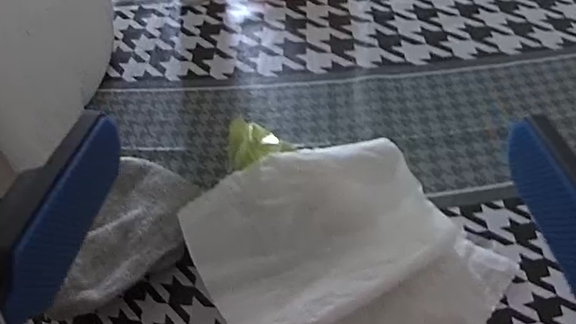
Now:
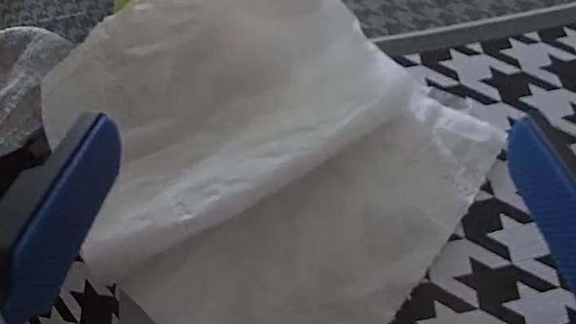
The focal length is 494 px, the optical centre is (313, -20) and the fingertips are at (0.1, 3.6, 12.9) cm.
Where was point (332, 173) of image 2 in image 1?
[402, 289]
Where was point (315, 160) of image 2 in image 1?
[395, 282]
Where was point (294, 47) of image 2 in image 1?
[378, 204]
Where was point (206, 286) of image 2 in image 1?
out of view
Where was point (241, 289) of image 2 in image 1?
out of view
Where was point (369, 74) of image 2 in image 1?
[429, 224]
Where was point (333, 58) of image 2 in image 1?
[404, 212]
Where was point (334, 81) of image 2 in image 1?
[405, 228]
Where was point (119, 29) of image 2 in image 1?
[249, 184]
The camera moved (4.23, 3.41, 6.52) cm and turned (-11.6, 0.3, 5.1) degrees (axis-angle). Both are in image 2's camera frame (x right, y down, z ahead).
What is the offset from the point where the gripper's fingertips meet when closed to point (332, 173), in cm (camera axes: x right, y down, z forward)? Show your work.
Same point in image 1: (402, 289)
Lens distortion: too large to triangulate
Depth by eye ≈ 13.8 cm
Right of the camera ≈ 0.6 cm
Down from the camera ≈ 5.7 cm
Offset = (right, down, depth) - fingertips = (0.6, 5.7, 13.8) - (0.1, 3.6, 12.9) = (0.5, 2.1, 0.9) cm
Would the fingertips close on that exact spot? no
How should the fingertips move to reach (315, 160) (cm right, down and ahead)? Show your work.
Same point in image 1: (395, 282)
Lens distortion: too large to triangulate
Depth by eye ≈ 13.3 cm
Right of the camera ≈ 0.1 cm
Down from the camera ≈ 5.1 cm
Offset = (right, down, depth) - fingertips = (0.1, 5.1, 13.3) - (0.1, 3.6, 12.9) = (0.0, 1.5, 0.4) cm
Would the fingertips close on that exact spot? maybe
